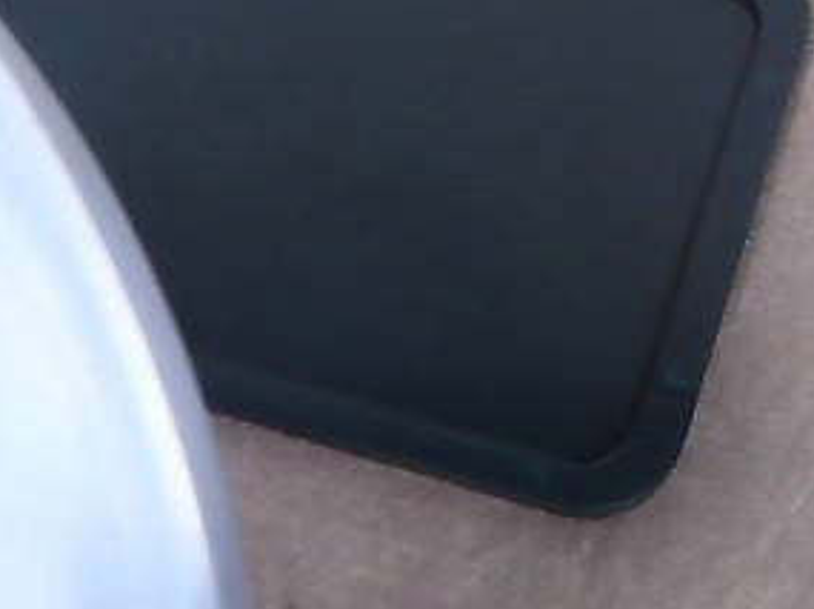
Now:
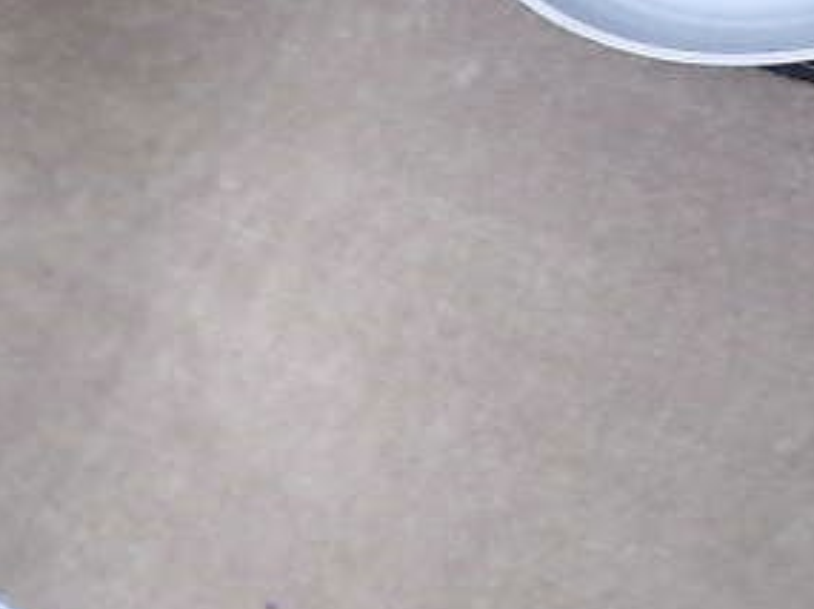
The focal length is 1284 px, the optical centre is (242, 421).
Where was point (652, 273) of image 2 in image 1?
out of view
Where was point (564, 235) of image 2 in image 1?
out of view
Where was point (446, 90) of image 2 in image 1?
out of view
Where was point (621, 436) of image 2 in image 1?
out of view
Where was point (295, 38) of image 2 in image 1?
out of view
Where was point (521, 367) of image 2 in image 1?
out of view
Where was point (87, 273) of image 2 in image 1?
out of view
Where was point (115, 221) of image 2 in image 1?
out of view
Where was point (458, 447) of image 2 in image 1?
out of view
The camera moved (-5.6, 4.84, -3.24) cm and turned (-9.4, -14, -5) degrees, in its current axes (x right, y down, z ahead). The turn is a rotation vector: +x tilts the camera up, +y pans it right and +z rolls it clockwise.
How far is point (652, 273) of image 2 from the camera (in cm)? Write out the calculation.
Match in image 1: out of view, so can't triangulate
Estimated depth ≈ 36.3 cm
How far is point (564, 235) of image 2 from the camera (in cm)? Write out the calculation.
Match in image 1: out of view, so can't triangulate
Estimated depth ≈ 37.5 cm
